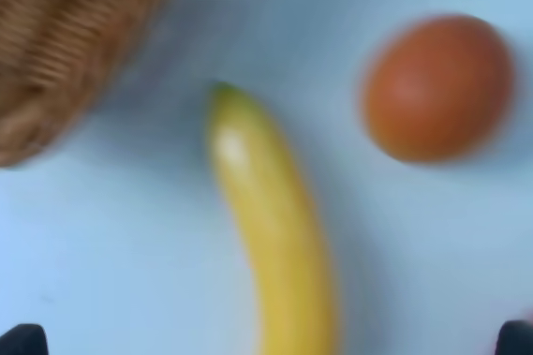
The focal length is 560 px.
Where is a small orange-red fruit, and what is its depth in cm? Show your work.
Position in the image: (436, 85)
Edges: (397, 37), (480, 143)
Apparent size = √((480 − 397)² + (143 − 37)²) = 135 px
Real size ≈ 5.5 cm
Distance = focal length × real size ÷ apparent size = 560 × 5.5 ÷ 135 = 22.8 cm
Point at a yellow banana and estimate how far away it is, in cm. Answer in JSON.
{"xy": [273, 251], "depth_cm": 24.4}
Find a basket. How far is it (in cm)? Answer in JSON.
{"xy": [36, 53], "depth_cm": 27.0}
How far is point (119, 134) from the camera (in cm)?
28.3
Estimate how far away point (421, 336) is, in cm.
27.2
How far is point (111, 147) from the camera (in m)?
0.284
